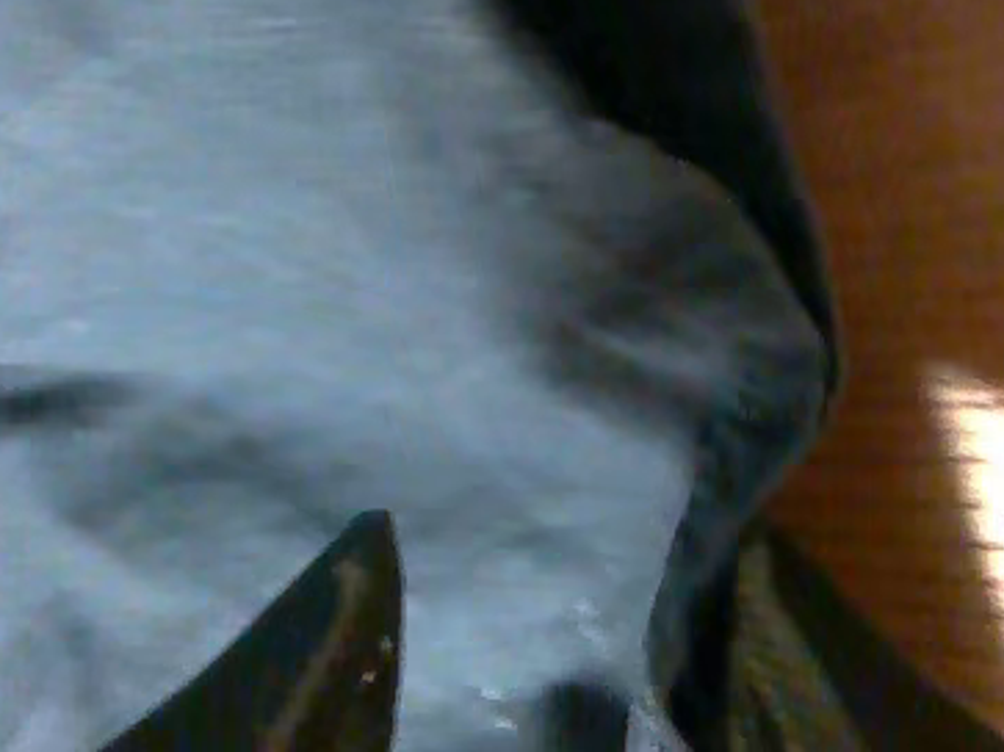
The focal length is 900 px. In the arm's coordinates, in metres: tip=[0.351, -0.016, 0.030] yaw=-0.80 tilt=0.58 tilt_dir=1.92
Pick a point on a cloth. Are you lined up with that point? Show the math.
Cloth: at (203, 255)
Where the gripper would land: (700, 445)
Offset right in the picture ≈ -0.103 m
Offset up in the picture ≈ 0.016 m
Picture right, in the arm's axes = (cos(yaw), sin(yaw)) = (cos(-0.80), sin(-0.80)) = (0.697, -0.717)
Picture up, in the arm's axes = (-sin(yaw), cos(yaw)) = (0.717, 0.697)
Move = offset right · picture right + offset up · picture up = -0.103 · (0.697, -0.717) + 0.016 · (0.717, 0.697) = (-0.060, 0.085) m
Target = tip + move = (0.351, -0.016) + (-0.060, 0.085) = (0.291, 0.069) m
Length of the move = √((-0.060)² + 0.085²) = 0.104 m
Lined up (within 0.02 m)? 0.104 ≥ 0.02, so no
